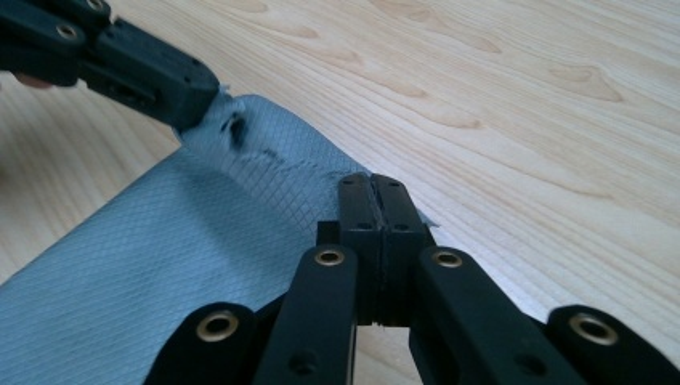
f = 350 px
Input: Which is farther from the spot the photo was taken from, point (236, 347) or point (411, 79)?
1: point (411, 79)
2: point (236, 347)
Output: 1
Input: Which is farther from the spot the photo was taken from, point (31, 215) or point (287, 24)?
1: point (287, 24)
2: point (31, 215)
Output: 1
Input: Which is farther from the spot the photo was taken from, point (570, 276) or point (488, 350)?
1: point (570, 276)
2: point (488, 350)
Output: 1
